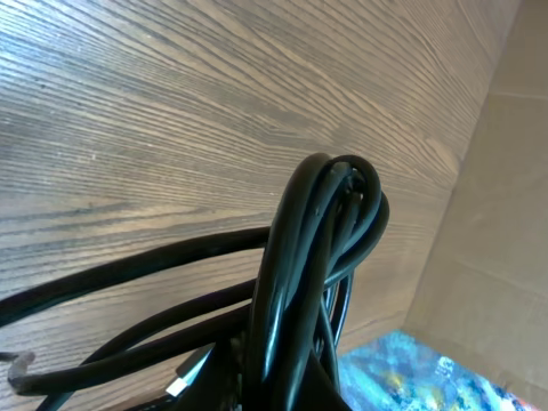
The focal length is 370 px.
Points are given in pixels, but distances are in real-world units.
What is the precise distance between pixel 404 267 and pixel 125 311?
62.4 cm

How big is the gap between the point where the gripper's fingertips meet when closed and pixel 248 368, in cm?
2.6

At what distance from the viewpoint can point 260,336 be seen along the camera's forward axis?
6.9 cm

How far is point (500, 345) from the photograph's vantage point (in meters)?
0.78

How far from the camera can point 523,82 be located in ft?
2.57

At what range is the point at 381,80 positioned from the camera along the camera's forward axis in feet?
1.61

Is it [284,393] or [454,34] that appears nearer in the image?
[284,393]

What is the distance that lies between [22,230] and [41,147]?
0.06 meters

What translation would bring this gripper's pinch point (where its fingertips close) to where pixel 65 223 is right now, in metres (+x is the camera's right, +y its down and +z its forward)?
(-0.142, -0.022, 0.159)

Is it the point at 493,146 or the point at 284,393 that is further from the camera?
the point at 493,146

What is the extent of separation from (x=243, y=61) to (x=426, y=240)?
65.9cm

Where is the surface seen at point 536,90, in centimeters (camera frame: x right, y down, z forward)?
(54.4, -23.8, 76.8)

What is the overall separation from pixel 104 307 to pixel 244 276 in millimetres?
156

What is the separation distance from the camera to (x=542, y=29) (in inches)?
30.17

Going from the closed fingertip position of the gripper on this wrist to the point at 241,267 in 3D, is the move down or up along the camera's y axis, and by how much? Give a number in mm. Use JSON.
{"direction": "down", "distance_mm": 34}

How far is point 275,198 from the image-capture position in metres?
0.41

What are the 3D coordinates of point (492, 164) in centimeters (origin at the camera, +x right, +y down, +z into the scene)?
(48.0, -8.9, 81.4)

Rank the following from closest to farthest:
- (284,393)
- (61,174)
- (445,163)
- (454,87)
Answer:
(284,393) < (61,174) < (454,87) < (445,163)

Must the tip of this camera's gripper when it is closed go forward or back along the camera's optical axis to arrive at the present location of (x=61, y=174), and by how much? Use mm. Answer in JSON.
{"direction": "forward", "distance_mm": 147}

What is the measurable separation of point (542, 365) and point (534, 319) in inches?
3.59

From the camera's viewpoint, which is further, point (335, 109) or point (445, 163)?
point (445, 163)

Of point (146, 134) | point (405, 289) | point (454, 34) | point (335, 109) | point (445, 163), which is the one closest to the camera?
point (146, 134)

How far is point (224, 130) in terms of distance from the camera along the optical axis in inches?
12.99

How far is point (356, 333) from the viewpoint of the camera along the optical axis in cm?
71.0

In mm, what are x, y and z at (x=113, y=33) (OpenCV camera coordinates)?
(-104, -112, 239)

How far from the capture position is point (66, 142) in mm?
239

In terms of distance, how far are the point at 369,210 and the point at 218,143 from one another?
24.9cm
